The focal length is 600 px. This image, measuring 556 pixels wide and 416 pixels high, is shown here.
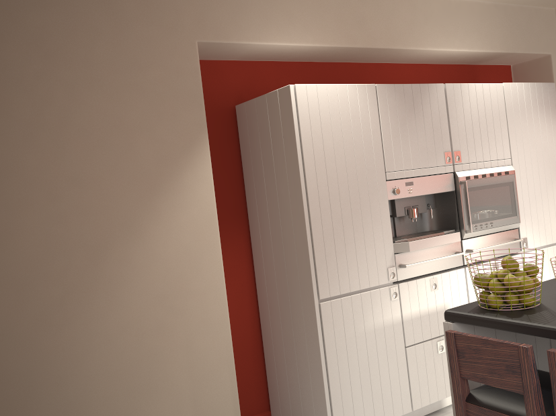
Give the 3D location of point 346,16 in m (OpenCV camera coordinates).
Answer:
(0.47, -1.32, 4.08)

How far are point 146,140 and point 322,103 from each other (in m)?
1.06

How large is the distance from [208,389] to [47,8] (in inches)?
89.0

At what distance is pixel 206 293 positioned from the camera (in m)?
3.48

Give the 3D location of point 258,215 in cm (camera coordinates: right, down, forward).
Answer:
(-13, 5, 397)

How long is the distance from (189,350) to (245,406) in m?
0.89

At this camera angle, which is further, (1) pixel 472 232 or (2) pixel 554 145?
(2) pixel 554 145

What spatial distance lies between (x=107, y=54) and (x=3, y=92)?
1.89 ft

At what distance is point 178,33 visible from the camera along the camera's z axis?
3.44 meters

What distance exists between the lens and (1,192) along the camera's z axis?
2.95 m

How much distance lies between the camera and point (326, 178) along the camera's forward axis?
3.58 m

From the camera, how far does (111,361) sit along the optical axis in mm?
3198

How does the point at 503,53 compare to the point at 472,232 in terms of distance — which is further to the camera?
the point at 503,53

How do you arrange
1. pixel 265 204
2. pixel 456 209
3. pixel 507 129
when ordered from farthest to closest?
pixel 507 129, pixel 456 209, pixel 265 204

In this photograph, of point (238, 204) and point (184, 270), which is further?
point (238, 204)

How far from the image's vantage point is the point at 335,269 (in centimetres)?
359

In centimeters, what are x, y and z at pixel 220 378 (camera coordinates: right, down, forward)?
(-33, 100, 352)

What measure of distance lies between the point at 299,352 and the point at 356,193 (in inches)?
41.4

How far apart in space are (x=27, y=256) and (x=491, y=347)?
220 centimetres

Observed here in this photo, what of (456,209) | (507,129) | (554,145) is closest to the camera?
(456,209)

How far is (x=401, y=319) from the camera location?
152 inches

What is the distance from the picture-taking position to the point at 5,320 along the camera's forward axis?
9.65 ft

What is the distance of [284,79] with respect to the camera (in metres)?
4.31
